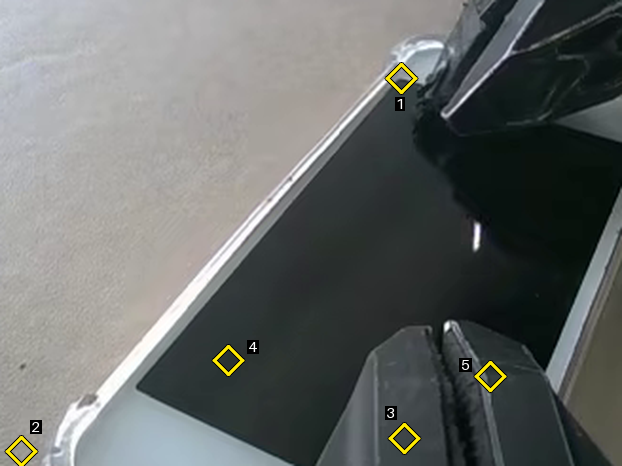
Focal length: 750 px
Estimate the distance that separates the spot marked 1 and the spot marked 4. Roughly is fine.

Roughly 7 centimeters.

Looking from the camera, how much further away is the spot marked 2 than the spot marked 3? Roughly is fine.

by 3 centimeters

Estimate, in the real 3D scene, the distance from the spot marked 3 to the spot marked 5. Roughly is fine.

I get 1 centimeter.

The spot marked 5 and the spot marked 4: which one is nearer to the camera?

Looks like the spot marked 5.

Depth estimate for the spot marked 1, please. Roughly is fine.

About 16 centimeters from the camera.

